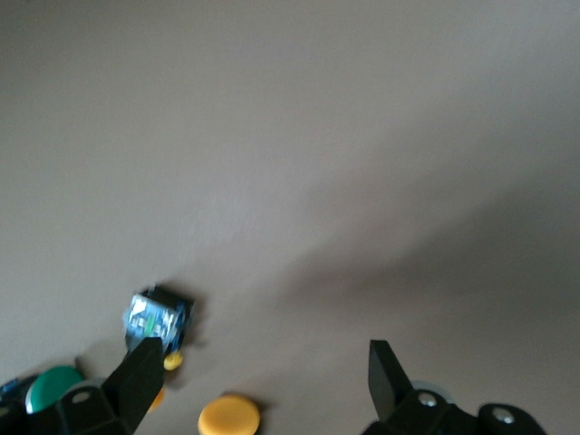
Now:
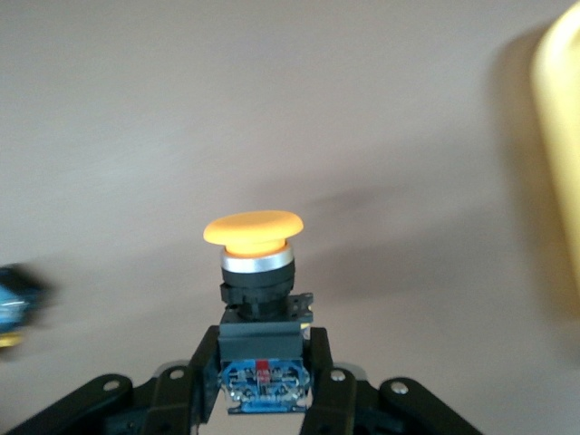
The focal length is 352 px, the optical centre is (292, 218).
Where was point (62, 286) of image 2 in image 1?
[208, 295]
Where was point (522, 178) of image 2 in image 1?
out of view
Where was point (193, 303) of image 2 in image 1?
[352, 278]
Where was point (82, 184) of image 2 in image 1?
[202, 179]
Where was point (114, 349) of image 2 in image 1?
[278, 353]
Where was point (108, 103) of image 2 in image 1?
[208, 86]
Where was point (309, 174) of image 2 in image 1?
[449, 84]
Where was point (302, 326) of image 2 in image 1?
moved
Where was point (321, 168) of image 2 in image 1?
[462, 71]
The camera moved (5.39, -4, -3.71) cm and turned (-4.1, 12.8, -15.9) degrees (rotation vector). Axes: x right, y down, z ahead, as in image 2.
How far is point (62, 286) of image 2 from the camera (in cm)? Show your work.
In image 1: (208, 295)
Lens distortion: small
With the camera's turn undone = (208, 295) rotated by (4.1, -12.8, 15.9) degrees = (105, 236)
Shift in y = 236 - 286 = -50 px
Pixels from centre = 236 - 218 = 18 px
Depth = (focal length * move down - pixels from centre * move ahead) / shift = (352 * (-4) - 18 * (-3.71)) / (-50) = (-1408 - (-66.78)) / (-50) = -1341.22 / (-50) = 26.8 cm
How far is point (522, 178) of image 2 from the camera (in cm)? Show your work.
In image 1: out of view, so can't triangulate
Depth by eye ~ 25.6 cm
